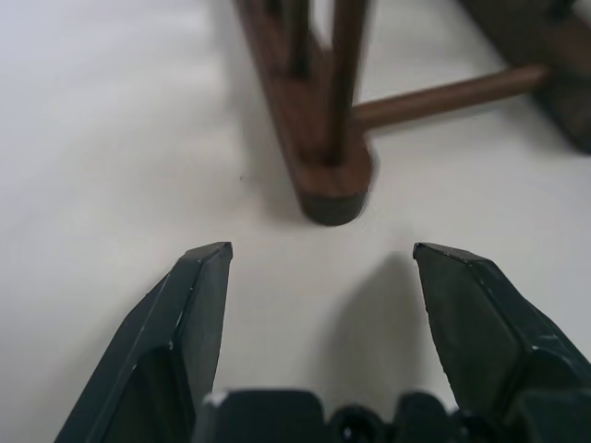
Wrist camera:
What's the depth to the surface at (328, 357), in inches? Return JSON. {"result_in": 4.0}
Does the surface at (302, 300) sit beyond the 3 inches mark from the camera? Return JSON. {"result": true}
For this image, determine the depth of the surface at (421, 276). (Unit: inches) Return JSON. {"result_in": 3.8}
